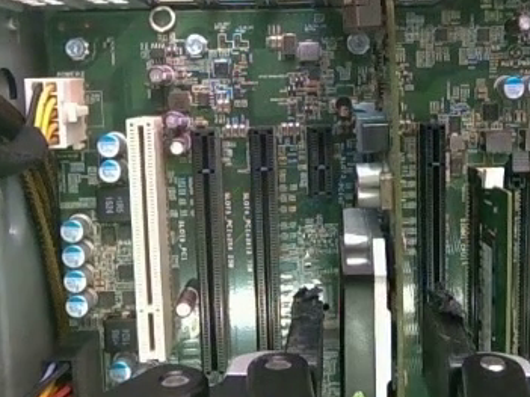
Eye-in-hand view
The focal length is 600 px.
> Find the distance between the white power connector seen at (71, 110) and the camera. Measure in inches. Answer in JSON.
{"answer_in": 7.7}
